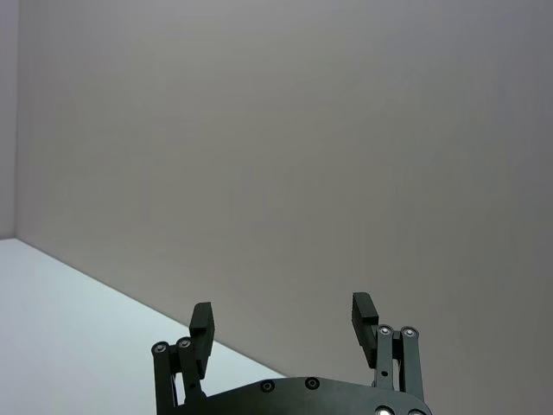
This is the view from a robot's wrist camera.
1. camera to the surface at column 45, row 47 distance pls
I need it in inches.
24.9
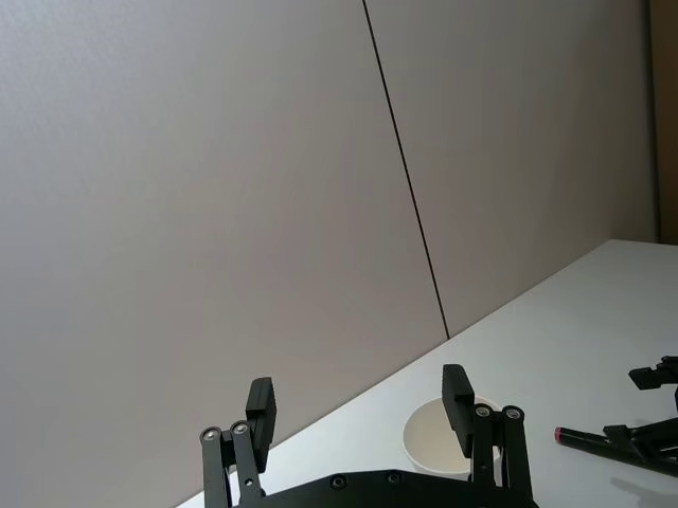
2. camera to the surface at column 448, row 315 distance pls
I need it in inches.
25.2
